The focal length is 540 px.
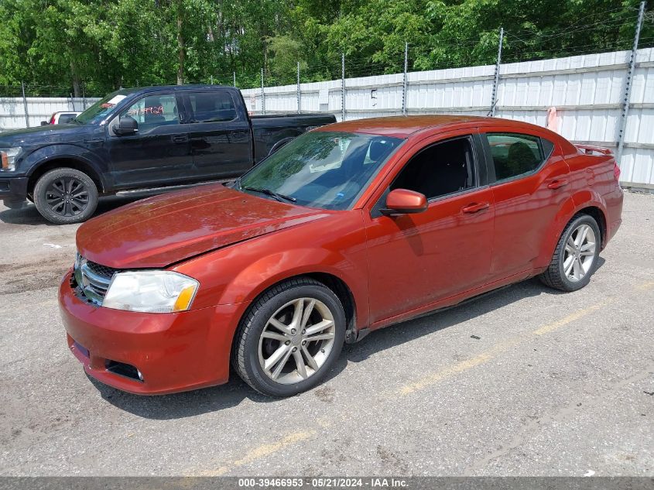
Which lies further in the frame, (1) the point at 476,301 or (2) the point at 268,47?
(2) the point at 268,47

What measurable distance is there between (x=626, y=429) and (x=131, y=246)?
9.65ft

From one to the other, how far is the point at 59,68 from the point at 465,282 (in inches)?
1496

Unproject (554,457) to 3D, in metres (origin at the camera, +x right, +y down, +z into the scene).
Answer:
(1.15, 1.07, 2.71)

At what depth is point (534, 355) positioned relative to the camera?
3777 mm

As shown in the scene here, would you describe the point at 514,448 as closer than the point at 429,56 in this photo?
Yes

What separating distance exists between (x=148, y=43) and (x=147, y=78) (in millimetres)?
4744

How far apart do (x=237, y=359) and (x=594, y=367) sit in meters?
2.38

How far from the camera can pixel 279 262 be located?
3039 millimetres

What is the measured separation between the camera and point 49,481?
2.57 meters

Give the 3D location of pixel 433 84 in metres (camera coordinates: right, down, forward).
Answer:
(2.63, -3.97, 13.30)

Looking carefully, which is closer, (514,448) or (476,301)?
(514,448)

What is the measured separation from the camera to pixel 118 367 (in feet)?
9.86

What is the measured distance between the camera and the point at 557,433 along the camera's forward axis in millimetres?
2902

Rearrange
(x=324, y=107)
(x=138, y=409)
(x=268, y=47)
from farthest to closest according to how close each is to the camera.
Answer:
(x=268, y=47) > (x=324, y=107) > (x=138, y=409)

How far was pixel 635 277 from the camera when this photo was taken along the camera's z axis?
5379 mm

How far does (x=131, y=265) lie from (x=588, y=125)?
989cm

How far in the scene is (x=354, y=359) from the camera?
148 inches

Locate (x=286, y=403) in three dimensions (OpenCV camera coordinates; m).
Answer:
(-0.24, 0.95, 3.22)

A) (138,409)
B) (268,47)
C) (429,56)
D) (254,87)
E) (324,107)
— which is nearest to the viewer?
(138,409)

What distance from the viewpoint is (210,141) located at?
339 inches

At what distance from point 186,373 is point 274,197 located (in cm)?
145

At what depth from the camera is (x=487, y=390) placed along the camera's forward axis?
333cm
